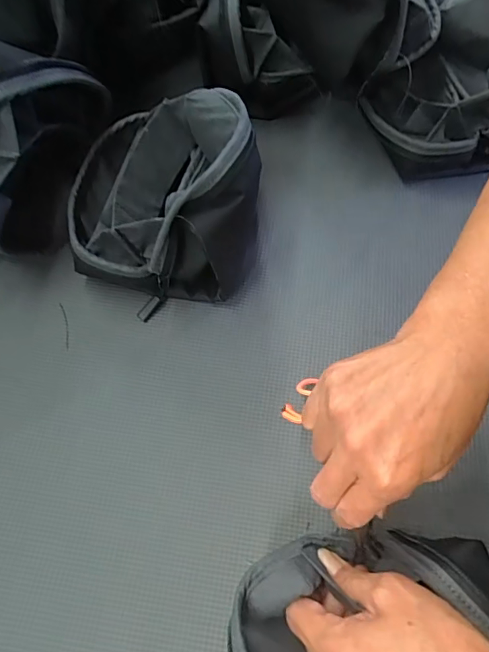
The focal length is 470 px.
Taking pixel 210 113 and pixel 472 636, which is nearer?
pixel 472 636

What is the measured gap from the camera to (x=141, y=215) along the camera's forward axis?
0.400 m

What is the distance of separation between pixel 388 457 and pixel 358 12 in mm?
341

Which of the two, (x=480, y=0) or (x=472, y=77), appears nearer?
(x=480, y=0)

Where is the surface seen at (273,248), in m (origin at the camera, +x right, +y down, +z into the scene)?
(0.028, -0.074, 0.454)

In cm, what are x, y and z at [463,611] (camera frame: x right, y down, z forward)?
(10.9, 14.2, 23.5)

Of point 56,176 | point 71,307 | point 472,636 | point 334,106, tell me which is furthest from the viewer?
point 334,106

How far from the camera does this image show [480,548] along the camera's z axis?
0.258m

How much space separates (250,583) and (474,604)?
0.115m

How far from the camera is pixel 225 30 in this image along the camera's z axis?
0.466 m

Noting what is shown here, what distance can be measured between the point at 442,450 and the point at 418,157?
1.025 ft

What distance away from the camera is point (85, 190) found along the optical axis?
0.413 meters

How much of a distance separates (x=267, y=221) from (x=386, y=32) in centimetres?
18.5

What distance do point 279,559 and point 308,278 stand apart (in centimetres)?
24.5

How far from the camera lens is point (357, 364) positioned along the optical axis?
24.5cm

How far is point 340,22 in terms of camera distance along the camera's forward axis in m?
0.379

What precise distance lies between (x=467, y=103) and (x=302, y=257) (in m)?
0.191

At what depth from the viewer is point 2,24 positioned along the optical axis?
0.381m

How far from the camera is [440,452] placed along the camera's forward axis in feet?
0.725

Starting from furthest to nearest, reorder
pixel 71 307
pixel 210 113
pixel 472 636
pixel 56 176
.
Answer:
pixel 56 176 > pixel 71 307 > pixel 210 113 > pixel 472 636

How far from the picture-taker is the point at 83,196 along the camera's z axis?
41.2cm

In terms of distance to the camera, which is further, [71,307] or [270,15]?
[270,15]

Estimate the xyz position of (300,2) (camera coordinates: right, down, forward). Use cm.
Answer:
(4.6, -26.7, 39.1)
